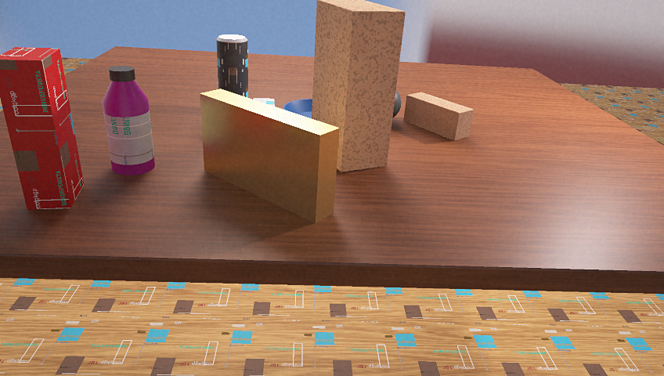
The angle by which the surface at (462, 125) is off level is 90°.
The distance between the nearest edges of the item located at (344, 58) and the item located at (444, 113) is 146 millimeters.
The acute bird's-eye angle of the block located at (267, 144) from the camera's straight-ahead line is 53°.
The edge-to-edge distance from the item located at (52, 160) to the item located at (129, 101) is 46 millimeters.
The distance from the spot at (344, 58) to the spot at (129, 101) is 277 millimeters.
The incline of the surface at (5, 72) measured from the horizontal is 90°.
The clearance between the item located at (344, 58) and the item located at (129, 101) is 240 millimeters.
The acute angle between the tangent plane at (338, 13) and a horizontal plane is 90°.
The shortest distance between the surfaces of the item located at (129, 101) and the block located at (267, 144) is 69 millimeters.
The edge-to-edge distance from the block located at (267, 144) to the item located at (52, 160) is 150 millimeters.
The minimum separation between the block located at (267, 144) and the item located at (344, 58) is 99 millimeters.
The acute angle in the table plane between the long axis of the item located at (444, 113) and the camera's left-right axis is 50°.
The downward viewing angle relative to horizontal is 27°.
